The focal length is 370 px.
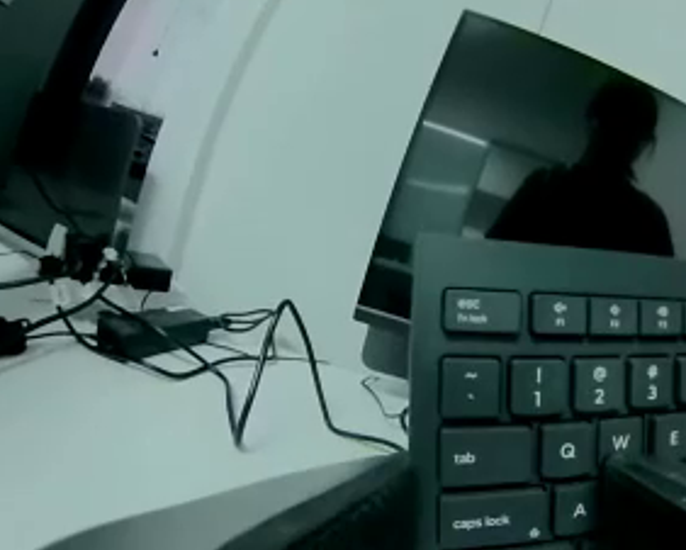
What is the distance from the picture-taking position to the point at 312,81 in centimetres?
61.8

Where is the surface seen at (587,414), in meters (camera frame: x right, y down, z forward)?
(0.057, 0.036, 0.072)

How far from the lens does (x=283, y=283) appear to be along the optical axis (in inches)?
24.86

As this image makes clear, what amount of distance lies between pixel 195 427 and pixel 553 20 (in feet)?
2.596

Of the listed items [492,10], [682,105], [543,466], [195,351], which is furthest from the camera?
[492,10]

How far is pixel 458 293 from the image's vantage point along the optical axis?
85mm

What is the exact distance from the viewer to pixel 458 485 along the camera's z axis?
0.078 m

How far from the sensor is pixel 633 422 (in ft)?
0.223

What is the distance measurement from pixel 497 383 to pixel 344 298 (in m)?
0.530

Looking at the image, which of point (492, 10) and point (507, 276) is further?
point (492, 10)

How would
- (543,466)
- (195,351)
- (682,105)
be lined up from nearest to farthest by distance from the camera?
(543,466) → (682,105) → (195,351)

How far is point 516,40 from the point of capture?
0.332m

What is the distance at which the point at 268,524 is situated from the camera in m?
0.055

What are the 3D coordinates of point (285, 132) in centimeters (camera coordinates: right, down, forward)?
(-10.3, -23.2, 62.8)

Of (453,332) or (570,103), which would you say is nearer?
(453,332)

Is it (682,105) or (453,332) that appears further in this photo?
(682,105)

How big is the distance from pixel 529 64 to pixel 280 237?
447 mm

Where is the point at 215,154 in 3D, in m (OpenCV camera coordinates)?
(-0.225, -0.200, 0.658)

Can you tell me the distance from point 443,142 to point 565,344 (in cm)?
32.4

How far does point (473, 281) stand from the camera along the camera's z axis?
0.277 ft

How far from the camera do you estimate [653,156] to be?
29.2 cm

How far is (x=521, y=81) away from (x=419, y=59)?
29.6cm

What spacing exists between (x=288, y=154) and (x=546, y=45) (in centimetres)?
42.8
